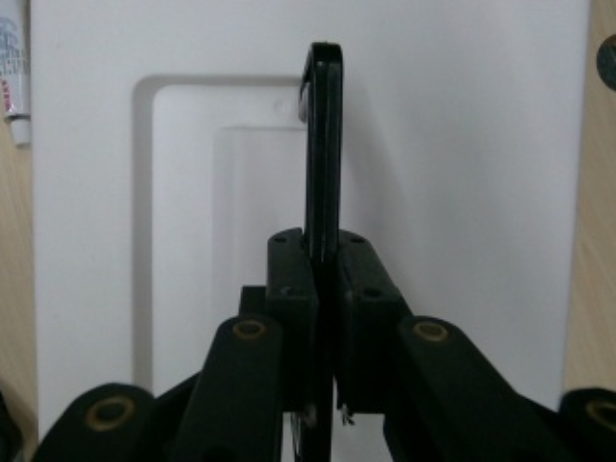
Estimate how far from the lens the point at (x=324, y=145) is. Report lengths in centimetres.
approximately 8.6 cm
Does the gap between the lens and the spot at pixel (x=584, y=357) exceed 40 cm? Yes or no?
no
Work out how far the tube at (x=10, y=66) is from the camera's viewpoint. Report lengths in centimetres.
approximately 26.1 cm
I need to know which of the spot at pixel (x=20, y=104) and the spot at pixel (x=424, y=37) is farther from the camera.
the spot at pixel (x=20, y=104)
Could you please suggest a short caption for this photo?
Gripper holding a slim object
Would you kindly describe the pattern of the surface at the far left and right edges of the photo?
It has a pale, light-brown wood-grain look.
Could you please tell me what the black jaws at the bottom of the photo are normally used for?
They are used for gripping and holding objects.
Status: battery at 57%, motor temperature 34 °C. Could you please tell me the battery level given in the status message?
57%
